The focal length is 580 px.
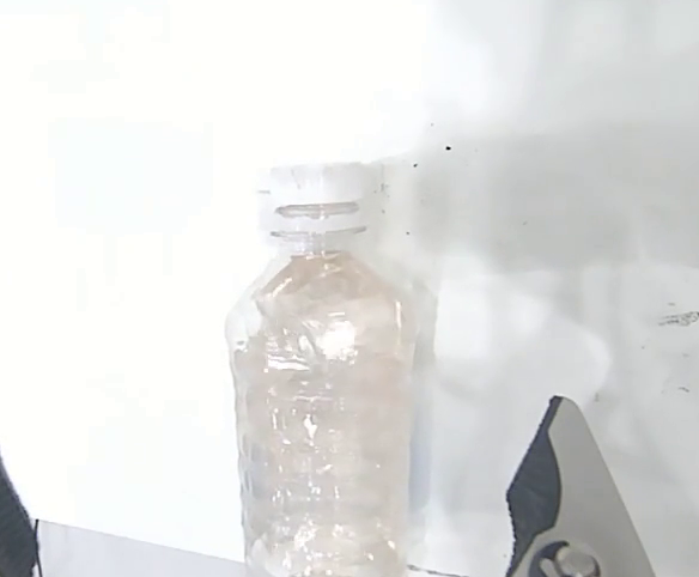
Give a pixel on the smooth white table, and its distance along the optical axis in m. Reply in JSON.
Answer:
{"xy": [50, 36], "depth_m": 0.219}

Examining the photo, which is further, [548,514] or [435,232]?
[435,232]

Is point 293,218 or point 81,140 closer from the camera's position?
point 293,218

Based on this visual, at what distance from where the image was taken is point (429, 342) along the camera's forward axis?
9.13 inches

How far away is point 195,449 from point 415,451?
0.331 feet

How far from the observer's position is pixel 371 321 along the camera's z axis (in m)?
0.199

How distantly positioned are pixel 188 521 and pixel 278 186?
6.63 inches

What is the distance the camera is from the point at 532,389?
232mm

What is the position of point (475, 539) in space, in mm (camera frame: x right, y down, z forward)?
(57, 110, 250)

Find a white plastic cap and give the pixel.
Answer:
[316,199]

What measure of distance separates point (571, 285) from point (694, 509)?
0.351ft

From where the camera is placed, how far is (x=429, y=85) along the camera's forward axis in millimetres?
211

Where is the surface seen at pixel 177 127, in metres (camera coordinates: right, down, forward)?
(-0.066, -0.062, 0.223)

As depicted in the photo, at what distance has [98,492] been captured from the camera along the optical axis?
270 millimetres

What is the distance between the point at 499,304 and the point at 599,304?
0.034 m

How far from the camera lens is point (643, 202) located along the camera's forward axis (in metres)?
0.212

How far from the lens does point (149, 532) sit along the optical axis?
27.2cm

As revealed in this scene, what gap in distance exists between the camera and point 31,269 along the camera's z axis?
0.244 meters
